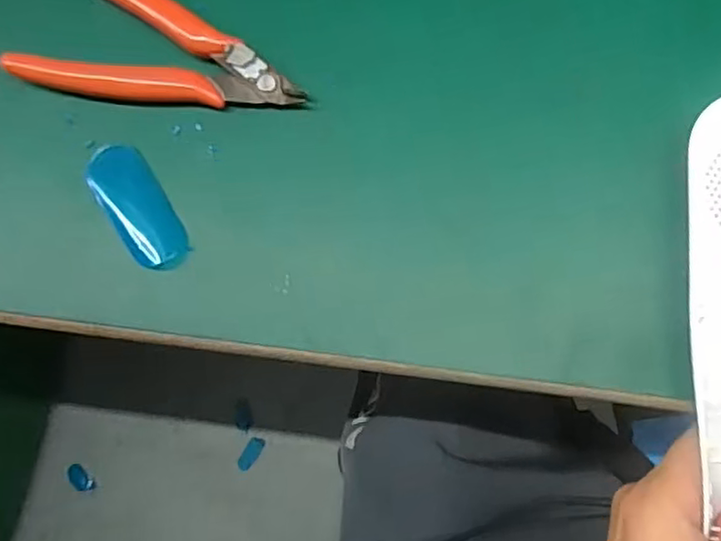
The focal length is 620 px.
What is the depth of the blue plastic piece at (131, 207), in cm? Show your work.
Edge pixels: (101, 147), (172, 268)
Real size: about 5.8 cm
Size in pixels = sqrt((172 - 101)^2 + (268 - 147)^2) = 140 px
Distance from the camera = focal length * real size / size in pixels = 620 * 5.8 / 140 = 25.7 cm
